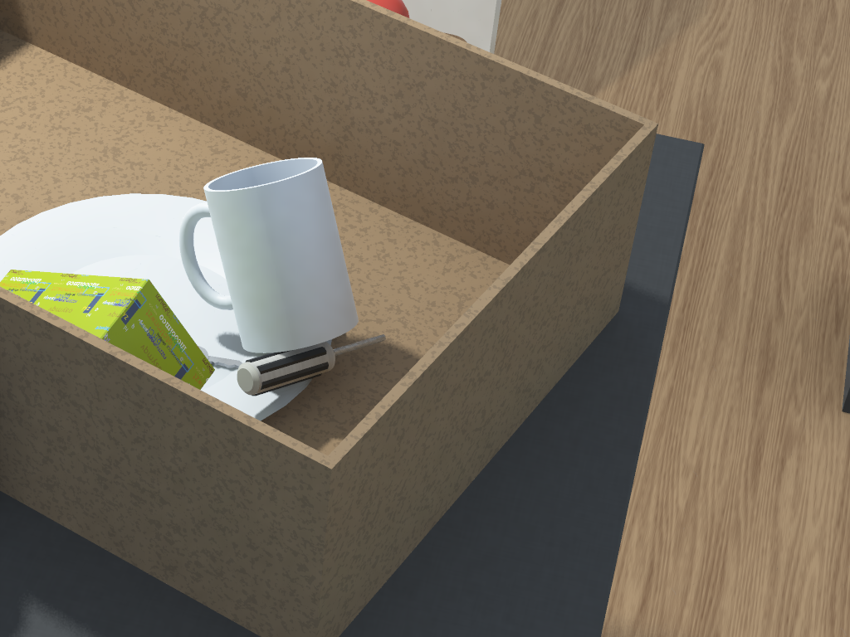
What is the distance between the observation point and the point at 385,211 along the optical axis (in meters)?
1.52

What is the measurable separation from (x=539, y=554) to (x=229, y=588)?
0.678 feet

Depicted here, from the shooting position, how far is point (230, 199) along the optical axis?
4.271 ft

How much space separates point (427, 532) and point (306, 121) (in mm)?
381

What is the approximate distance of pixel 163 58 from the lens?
156.8 centimetres

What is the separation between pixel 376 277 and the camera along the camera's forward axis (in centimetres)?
146.6

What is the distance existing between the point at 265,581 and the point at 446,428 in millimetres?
147

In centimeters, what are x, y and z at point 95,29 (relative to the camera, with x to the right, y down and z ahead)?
(-26.0, -22.9, 159.1)

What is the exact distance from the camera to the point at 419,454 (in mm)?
1208

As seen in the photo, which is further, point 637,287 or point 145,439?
point 637,287

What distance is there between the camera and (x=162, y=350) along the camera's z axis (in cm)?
121.1

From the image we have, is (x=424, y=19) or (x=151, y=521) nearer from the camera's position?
(x=151, y=521)

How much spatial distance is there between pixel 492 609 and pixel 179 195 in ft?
1.46

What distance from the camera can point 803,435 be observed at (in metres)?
2.71

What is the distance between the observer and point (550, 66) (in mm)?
3302

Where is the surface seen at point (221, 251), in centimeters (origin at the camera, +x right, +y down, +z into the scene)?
(-13.5, -4.4, 133.1)

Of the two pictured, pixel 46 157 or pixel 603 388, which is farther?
pixel 46 157
